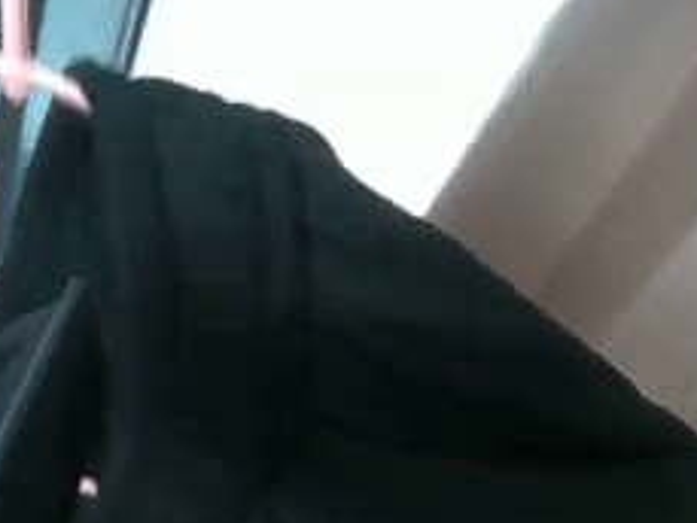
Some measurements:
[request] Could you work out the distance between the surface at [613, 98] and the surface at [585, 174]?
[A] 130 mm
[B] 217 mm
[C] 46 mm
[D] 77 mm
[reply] C
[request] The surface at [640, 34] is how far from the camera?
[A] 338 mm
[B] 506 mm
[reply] B
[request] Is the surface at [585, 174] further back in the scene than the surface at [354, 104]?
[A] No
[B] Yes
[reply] A
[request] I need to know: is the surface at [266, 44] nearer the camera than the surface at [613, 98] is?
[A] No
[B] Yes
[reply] A
